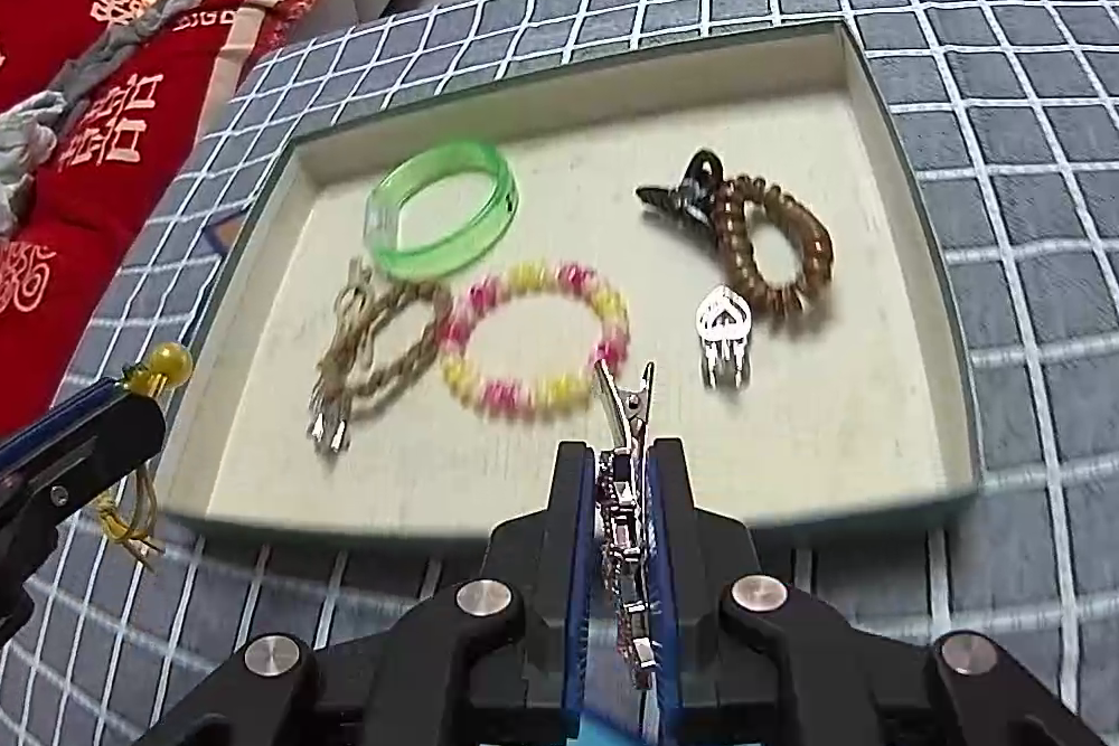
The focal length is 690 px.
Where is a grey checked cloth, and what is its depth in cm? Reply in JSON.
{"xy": [1093, 220], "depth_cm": 21.7}
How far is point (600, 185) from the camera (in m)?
0.29
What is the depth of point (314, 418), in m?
0.25
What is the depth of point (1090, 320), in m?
0.20
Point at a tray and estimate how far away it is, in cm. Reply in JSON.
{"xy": [852, 423], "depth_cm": 20.1}
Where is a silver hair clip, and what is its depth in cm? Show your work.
Pixel: (721, 321)
Edges: (723, 285), (723, 383)
Apparent size = 383 − 285 = 98 px
True size ≈ 3.4 cm
Depth = focal length × true size ÷ apparent size = 690 × 3.4 ÷ 98 = 23.9 cm
